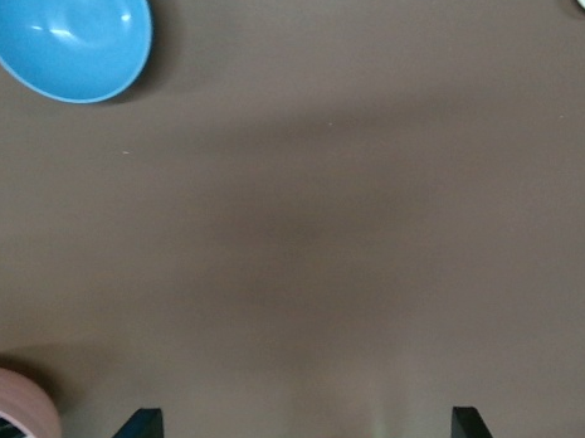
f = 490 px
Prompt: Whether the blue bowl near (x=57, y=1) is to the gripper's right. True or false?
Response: False

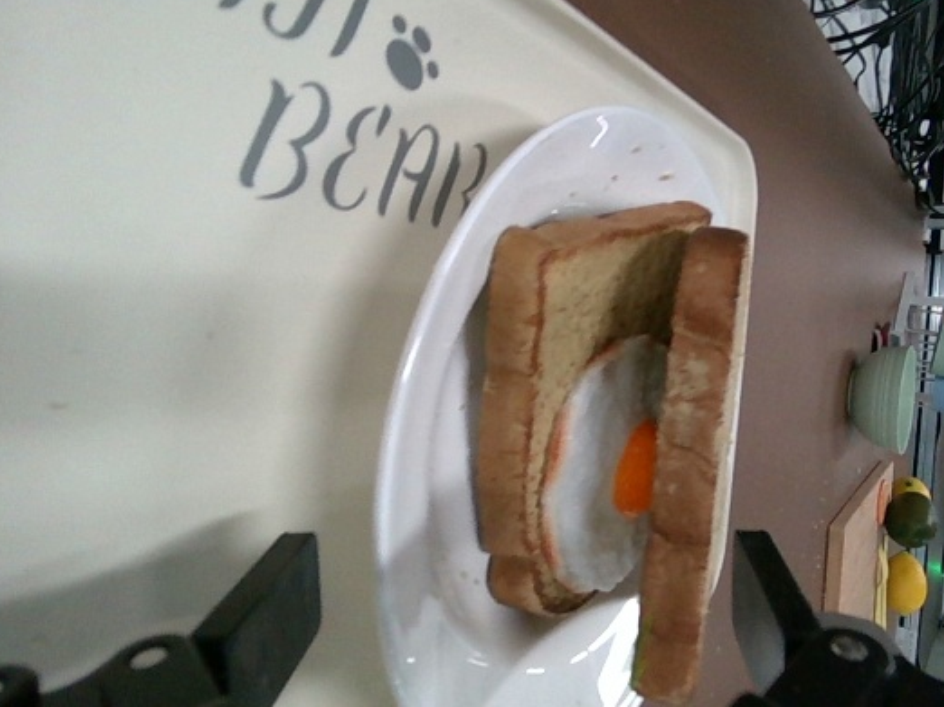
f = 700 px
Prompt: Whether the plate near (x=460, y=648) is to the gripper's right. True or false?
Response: False

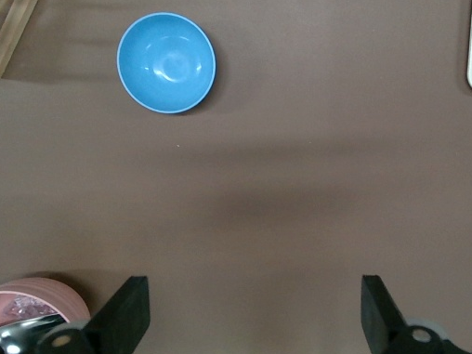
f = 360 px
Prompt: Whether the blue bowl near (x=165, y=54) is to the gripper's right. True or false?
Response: False

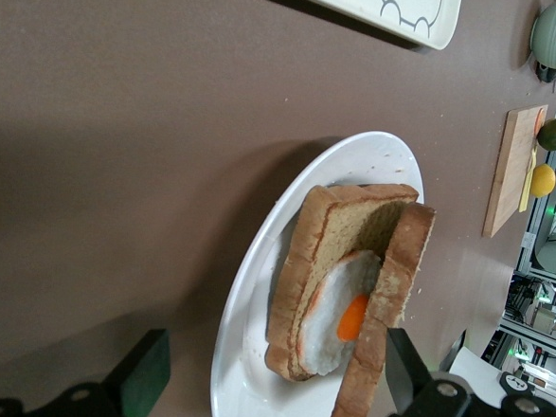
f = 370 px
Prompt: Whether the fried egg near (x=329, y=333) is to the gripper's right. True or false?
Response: True

